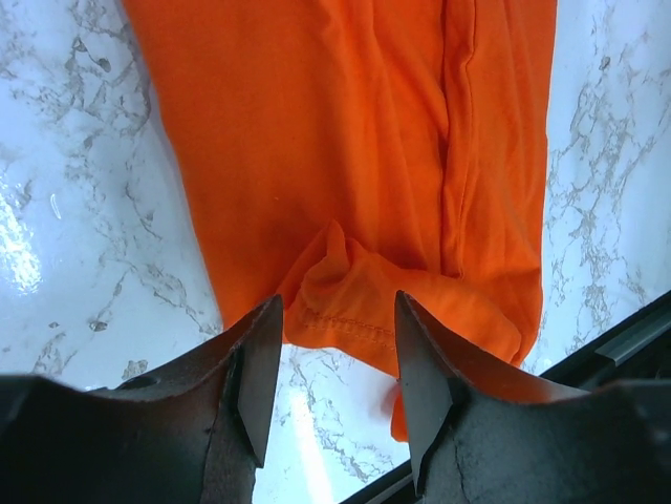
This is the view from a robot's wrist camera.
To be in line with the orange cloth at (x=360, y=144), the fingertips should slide 1.0 centimeters to the right.
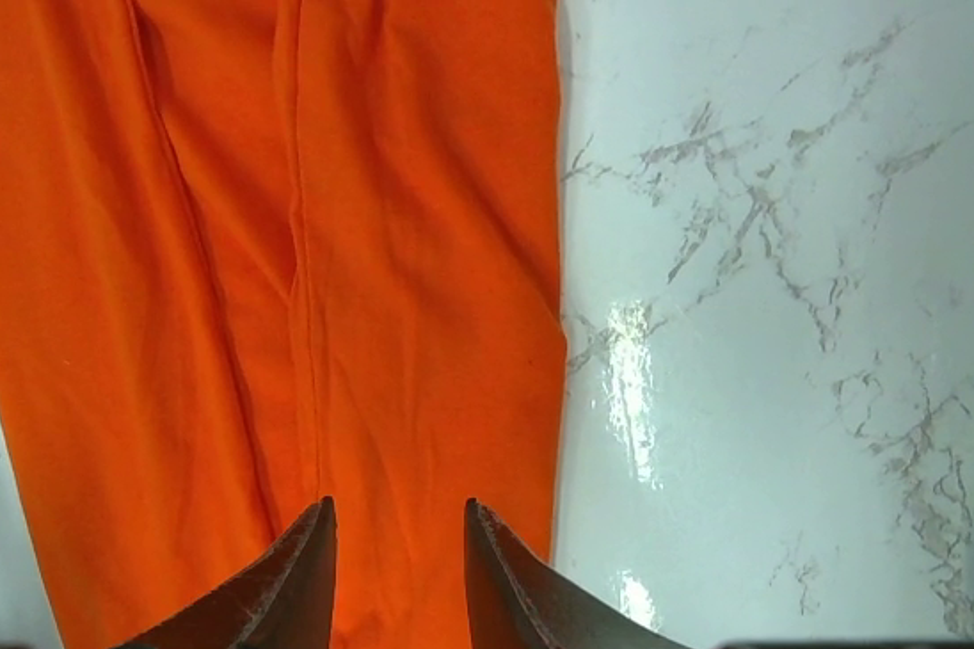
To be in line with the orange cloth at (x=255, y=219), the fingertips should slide 5.0 centimeters to the left.
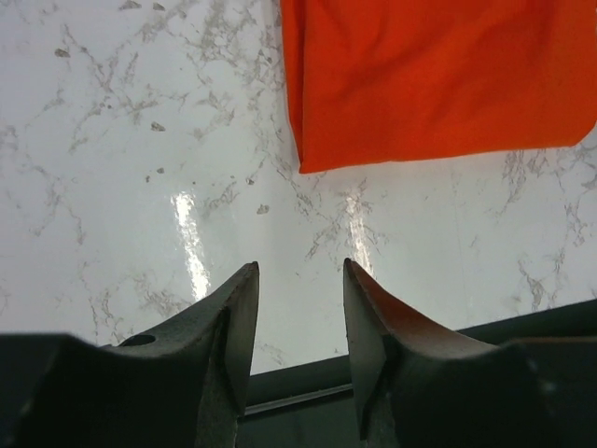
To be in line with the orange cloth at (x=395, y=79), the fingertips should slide 7.0 centimeters to the right.
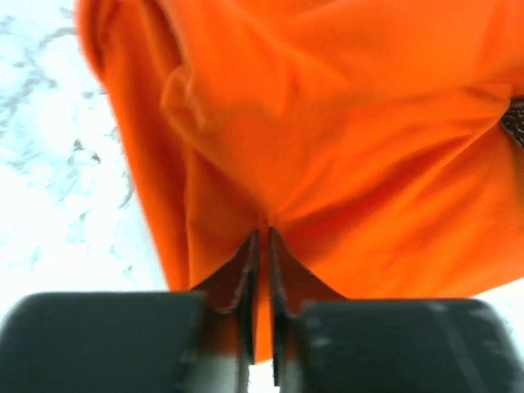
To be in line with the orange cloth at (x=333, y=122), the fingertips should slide 3.1 centimeters to the right.
